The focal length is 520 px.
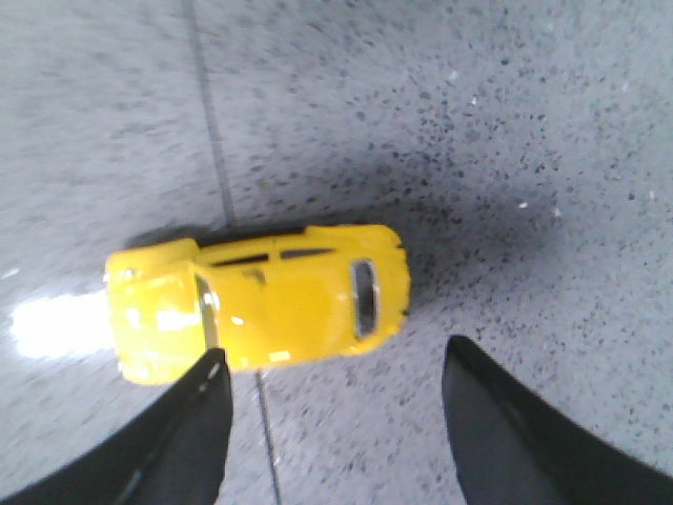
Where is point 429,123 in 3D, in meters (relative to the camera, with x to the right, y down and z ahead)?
(0.035, -0.043, 0.191)

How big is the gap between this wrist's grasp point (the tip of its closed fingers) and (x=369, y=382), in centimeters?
9.0

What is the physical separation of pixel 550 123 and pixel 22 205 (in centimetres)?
19.2

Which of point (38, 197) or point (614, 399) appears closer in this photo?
point (38, 197)

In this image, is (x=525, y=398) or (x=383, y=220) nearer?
(x=525, y=398)

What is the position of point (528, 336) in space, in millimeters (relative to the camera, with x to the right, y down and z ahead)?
(78, 38, 207)

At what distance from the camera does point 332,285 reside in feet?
0.52

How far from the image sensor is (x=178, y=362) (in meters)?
0.16

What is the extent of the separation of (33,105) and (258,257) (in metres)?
0.09

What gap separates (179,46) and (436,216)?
109mm

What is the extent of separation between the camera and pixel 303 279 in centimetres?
15.7

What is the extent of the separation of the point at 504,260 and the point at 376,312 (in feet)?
0.22

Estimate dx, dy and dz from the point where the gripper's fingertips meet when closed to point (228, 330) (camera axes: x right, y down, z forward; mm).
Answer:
(-34, -5, 38)

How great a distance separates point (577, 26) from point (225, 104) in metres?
0.13

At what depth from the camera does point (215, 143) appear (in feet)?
0.60

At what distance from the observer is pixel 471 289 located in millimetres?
202

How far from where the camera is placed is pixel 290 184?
18.9 cm

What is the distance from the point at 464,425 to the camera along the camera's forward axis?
0.10 metres

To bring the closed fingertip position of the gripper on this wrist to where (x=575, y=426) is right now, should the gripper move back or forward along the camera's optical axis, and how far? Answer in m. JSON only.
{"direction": "back", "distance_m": 0.038}

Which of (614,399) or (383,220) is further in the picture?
(614,399)

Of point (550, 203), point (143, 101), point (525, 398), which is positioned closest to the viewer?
point (525, 398)

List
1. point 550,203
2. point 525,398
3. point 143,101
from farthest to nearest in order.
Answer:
1. point 550,203
2. point 143,101
3. point 525,398

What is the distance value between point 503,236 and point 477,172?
2.7cm

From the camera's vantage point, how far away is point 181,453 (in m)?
0.08

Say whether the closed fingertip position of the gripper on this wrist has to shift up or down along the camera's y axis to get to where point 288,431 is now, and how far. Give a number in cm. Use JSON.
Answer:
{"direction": "down", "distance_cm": 4.2}

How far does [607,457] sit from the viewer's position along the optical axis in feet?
0.23

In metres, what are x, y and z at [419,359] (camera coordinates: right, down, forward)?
(0.034, 0.047, 0.203)
